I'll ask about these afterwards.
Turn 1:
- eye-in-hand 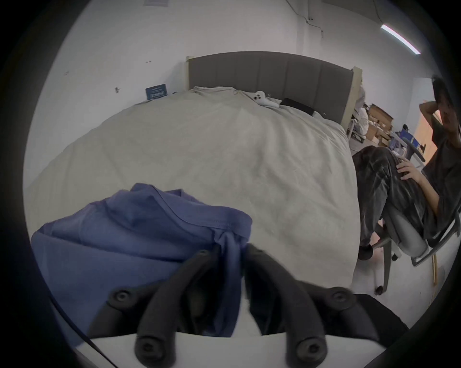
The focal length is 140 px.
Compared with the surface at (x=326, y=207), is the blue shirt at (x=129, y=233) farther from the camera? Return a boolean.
False
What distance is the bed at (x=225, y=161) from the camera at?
237mm.
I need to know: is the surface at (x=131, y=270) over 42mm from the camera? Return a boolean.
True
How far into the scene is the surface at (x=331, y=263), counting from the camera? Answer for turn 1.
116mm.
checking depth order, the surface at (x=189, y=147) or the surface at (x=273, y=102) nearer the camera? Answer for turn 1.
The surface at (x=189, y=147).
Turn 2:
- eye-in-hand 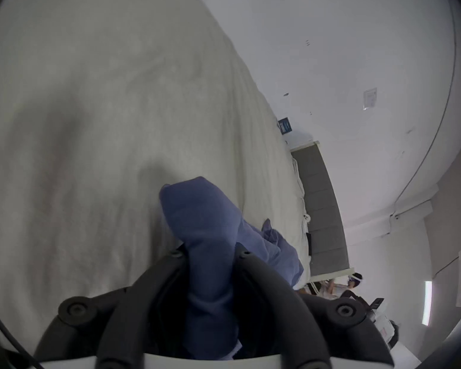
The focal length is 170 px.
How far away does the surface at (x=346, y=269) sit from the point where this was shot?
888mm.
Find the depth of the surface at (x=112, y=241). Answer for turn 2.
105mm.
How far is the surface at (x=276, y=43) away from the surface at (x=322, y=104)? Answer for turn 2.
674mm.
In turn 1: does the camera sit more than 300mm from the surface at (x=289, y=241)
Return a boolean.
False
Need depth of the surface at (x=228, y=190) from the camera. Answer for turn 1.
190mm.
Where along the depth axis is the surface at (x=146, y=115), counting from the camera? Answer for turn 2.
161mm.
